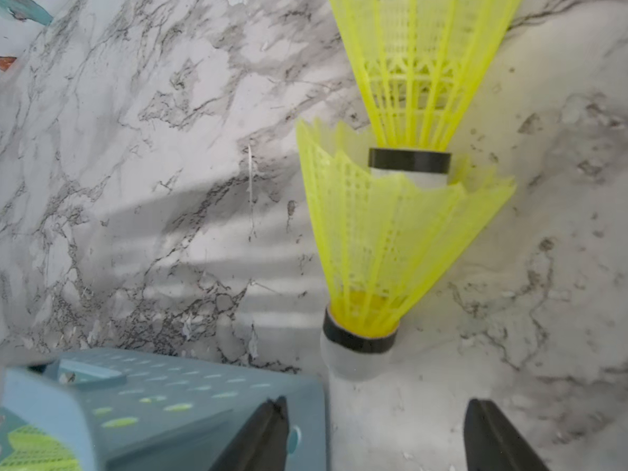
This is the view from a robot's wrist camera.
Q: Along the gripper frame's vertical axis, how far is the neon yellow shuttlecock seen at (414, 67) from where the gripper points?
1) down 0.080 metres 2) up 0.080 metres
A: 2
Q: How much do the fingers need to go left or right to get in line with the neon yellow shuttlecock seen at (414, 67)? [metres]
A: right 0.012 metres
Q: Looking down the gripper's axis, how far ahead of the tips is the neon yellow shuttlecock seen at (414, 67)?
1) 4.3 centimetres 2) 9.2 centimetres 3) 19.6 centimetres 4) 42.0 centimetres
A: 1
